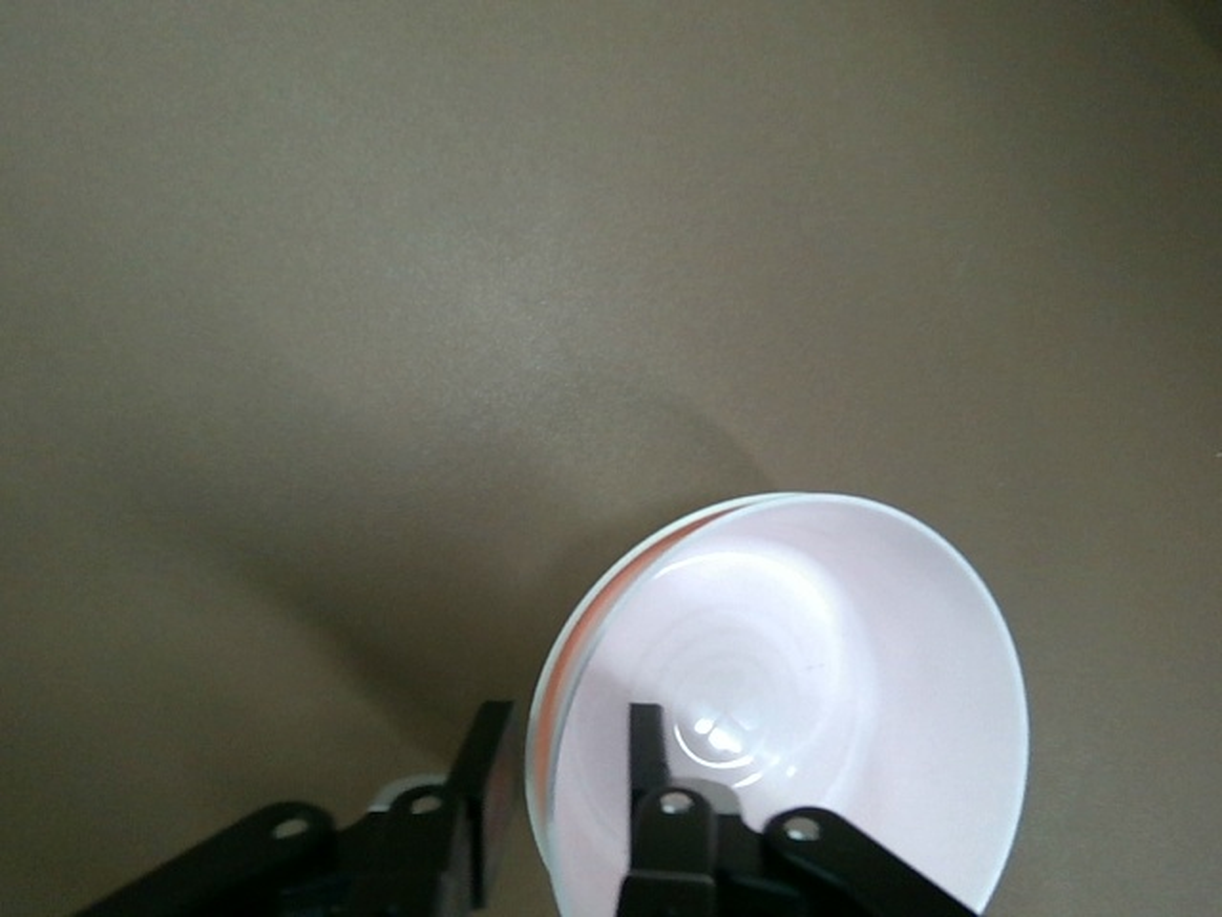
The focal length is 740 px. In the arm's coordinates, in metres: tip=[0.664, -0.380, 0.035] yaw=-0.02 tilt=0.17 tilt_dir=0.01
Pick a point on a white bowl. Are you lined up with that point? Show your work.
White bowl: at (550, 734)
Where the gripper would land: (570, 746)
Error right in the picture ≈ -0.004 m
Error up in the picture ≈ 0.004 m
Picture right, in the arm's axes = (cos(yaw), sin(yaw)) = (cos(-0.02), sin(-0.02)) = (1.000, -0.020)
Picture up, in the arm's axes = (-sin(yaw), cos(yaw)) = (0.020, 1.000)
Move = error right · picture right + error up · picture up = -0.004 · (1.000, -0.020) + 0.004 · (0.020, 1.000) = (-0.004, 0.004) m
New position = tip + move = (0.664, -0.380) + (-0.004, 0.004) = (0.660, -0.376) m
Distance to move = √((-0.004)² + 0.004²) = 0.006 m
Lined up (within 0.02 m)? 0.006 < 0.02, so yes
